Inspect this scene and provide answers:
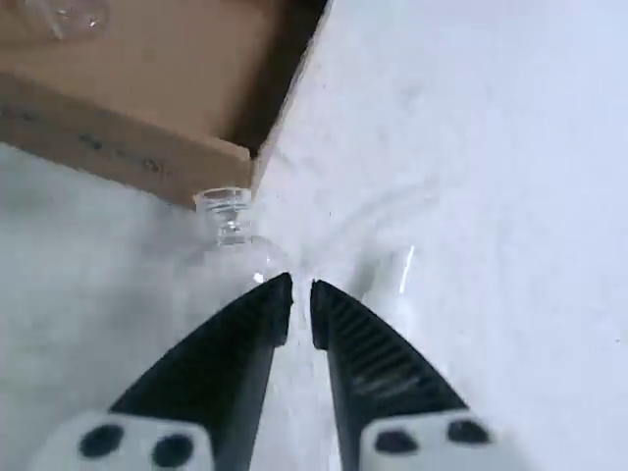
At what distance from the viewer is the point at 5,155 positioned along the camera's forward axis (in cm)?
19.0

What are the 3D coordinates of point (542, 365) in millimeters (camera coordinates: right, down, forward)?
(99, 59, 202)

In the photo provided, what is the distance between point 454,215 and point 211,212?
0.121 metres

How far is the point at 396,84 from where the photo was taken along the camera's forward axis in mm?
255

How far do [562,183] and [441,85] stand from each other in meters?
0.089

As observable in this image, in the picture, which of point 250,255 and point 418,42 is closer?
point 250,255

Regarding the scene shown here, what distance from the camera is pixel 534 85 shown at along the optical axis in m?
0.280

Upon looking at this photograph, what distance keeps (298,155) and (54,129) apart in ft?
0.341

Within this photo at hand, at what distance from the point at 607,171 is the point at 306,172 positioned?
0.182 m

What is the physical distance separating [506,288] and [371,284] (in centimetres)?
6.9

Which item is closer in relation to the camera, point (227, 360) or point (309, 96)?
point (227, 360)

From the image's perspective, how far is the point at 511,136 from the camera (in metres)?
0.257

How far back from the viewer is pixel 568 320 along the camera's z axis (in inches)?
8.46

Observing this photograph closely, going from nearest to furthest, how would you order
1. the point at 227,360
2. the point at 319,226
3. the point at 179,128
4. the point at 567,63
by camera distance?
the point at 227,360, the point at 179,128, the point at 319,226, the point at 567,63

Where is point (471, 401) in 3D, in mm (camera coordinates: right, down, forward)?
(63, 70, 188)

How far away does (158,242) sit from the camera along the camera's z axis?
18.8 centimetres

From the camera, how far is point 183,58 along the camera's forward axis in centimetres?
23.2

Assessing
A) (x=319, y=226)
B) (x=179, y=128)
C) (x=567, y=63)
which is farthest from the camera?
(x=567, y=63)

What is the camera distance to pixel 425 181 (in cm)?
23.1

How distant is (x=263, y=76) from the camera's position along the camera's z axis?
0.237 meters

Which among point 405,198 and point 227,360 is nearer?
point 227,360

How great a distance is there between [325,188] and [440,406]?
14.4 centimetres

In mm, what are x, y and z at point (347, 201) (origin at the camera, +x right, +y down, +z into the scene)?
(12, -17, 216)
